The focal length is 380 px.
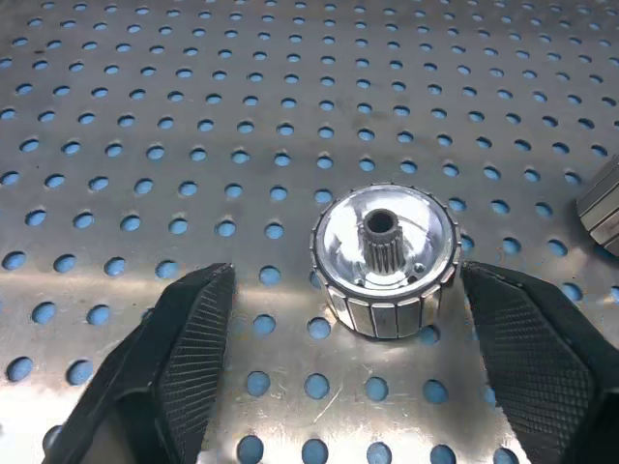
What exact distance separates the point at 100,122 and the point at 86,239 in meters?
0.057

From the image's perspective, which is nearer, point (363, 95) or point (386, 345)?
point (386, 345)

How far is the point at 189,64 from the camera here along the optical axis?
0.578ft

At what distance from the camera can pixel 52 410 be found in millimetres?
98

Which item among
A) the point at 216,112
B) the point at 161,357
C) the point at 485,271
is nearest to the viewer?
the point at 161,357

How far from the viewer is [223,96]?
0.539ft

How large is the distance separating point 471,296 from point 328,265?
35mm

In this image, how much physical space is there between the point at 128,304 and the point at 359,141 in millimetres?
100

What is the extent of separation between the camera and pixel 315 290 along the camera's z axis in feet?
0.382

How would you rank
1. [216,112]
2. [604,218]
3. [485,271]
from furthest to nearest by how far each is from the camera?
[216,112], [604,218], [485,271]

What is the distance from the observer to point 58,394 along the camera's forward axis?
0.100 metres

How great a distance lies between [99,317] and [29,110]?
0.103 metres

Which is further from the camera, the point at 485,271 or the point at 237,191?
the point at 237,191

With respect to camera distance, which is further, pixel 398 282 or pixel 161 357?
pixel 398 282

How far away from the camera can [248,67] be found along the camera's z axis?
175mm

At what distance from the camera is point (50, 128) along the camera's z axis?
5.97 inches

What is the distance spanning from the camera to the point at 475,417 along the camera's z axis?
3.87 inches

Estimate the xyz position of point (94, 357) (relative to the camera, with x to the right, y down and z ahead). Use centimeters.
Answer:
(-5.8, 3.5, 10.5)

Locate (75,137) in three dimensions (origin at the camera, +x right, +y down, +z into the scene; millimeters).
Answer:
(-89, -36, 149)

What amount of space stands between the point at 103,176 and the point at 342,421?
11.6 cm

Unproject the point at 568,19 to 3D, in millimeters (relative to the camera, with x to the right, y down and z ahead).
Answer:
(142, -113, 204)

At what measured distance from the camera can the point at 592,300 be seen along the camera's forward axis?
0.116m

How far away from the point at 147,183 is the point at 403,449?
117mm
